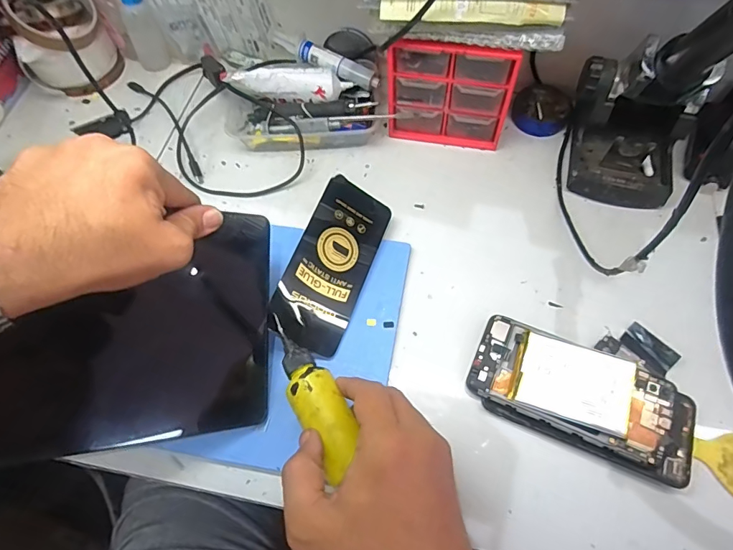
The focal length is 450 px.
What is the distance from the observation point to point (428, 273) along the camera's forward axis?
1.418 feet

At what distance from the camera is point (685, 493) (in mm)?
325

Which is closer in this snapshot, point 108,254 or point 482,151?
point 108,254

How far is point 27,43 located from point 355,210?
419 mm

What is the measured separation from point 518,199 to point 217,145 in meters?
0.34

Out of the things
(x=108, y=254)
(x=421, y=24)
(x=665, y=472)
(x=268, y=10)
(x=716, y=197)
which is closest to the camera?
(x=108, y=254)

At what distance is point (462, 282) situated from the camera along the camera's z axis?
0.43 meters

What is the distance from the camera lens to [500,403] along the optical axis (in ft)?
1.19

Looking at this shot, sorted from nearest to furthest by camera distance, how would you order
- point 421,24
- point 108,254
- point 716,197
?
point 108,254, point 421,24, point 716,197

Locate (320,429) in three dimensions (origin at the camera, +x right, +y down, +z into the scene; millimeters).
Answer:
(-30, 105, 305)

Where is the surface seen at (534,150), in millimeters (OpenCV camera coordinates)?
(190, -140, 494)

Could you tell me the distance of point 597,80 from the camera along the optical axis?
417 millimetres

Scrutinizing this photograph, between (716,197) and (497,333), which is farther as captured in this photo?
(716,197)

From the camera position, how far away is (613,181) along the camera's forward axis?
0.44 metres

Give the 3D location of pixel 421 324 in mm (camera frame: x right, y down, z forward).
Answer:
(52, 46, 408)

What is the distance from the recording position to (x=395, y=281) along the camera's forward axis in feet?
1.38

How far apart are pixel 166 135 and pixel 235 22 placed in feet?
0.51

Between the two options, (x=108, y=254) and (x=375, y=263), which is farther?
(x=375, y=263)

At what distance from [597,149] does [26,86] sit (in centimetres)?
67.5

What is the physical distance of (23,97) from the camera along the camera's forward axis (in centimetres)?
56.5

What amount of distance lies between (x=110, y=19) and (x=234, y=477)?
54.1 cm

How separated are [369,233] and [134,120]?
329mm

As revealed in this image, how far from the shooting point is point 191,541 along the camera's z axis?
52.0 cm
